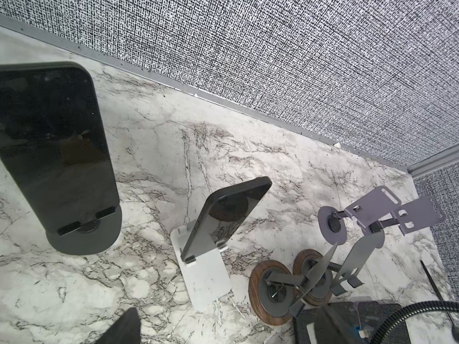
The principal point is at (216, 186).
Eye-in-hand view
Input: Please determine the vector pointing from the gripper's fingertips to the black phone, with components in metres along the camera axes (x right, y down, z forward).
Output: (-0.142, -0.085, 0.073)
